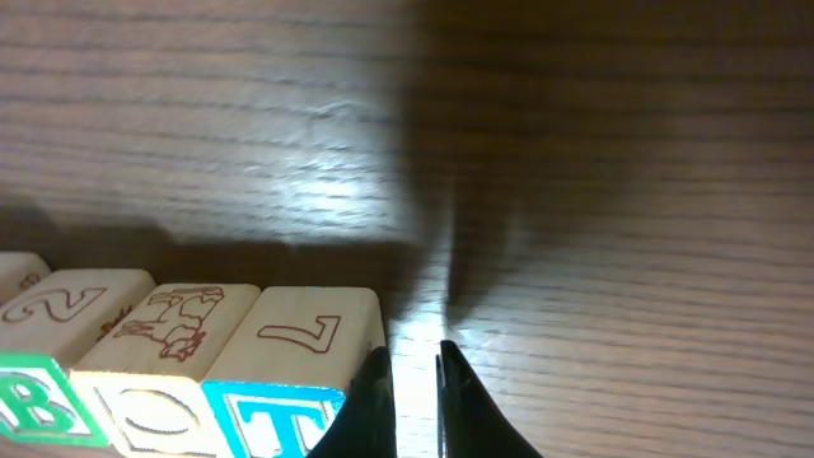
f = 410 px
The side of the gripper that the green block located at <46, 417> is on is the left.
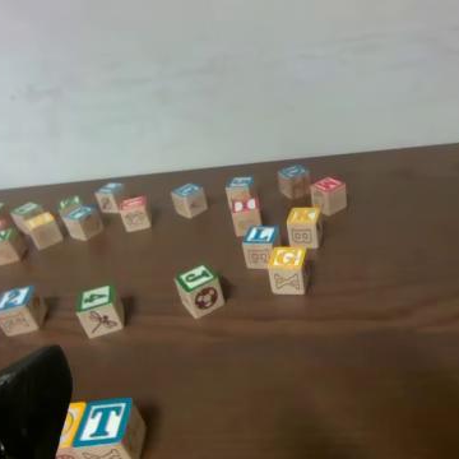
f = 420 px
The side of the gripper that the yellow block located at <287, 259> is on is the right.
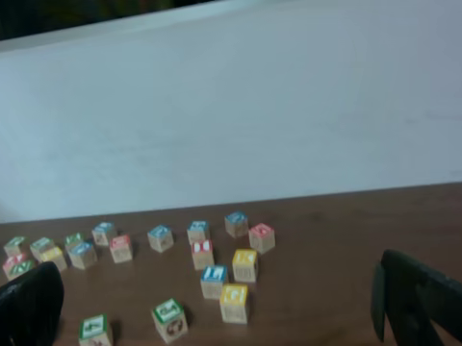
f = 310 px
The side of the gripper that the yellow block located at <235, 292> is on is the right.
